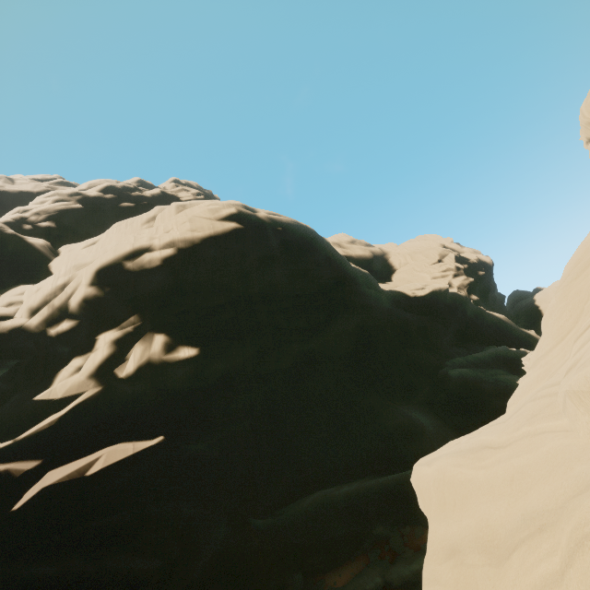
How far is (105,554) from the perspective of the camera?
16156mm

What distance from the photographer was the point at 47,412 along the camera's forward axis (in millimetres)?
19922

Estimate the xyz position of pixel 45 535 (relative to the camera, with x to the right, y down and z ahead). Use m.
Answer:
(-13.31, 12.82, 15.74)

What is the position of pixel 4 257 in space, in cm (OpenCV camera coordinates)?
(-3291, -422, 3338)

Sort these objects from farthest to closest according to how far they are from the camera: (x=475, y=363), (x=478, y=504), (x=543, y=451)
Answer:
1. (x=475, y=363)
2. (x=478, y=504)
3. (x=543, y=451)

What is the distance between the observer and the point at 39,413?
19.8m

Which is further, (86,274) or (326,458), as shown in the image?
(86,274)

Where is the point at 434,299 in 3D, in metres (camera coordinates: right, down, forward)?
(21.63, 0.64, 45.69)

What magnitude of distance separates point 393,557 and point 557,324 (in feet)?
65.7

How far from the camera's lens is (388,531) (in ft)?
71.3

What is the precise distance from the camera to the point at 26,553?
1523 centimetres

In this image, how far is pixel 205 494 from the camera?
67.5 ft

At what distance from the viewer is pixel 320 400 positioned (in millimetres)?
26141

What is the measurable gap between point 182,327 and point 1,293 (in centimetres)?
1892

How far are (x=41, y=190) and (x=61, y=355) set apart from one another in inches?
1933

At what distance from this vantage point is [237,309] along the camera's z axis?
2673cm

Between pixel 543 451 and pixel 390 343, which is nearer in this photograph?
pixel 543 451

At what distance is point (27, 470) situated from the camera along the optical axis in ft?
55.4

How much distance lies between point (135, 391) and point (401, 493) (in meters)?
22.8

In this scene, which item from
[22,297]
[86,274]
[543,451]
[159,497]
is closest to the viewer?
[543,451]

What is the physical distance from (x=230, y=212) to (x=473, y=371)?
3119 cm

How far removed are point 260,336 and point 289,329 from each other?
151 inches
